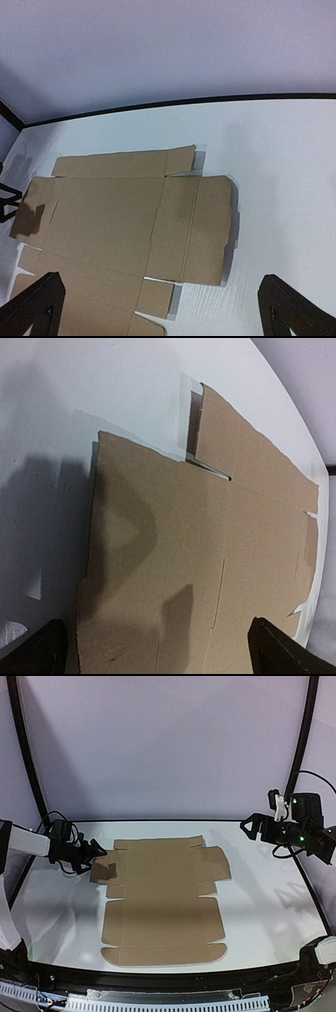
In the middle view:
Tell me if the paper box at (211, 549) is farther away than the point at (15, 580). Reply YES or NO.
YES.
Estimate the true distance between the point at (61, 628) and the paper box at (211, 549). Answer in m.
0.110
How much farther into the scene does the point at (331, 471) lie than the point at (206, 471)? Answer in m.
0.570
Find the distance between the point at (86, 575) and the camera. Answer in m.
0.096
How far are the point at (285, 425) and the point at (15, 580) from each other? Answer in m.
0.363
If I drew a straight line from the point at (86, 575) to the point at (331, 471), how long would it be? Answer in m.
0.906
Identify whichever of the point at (61, 628) and the point at (125, 508) lies farther from the camera.
point at (125, 508)
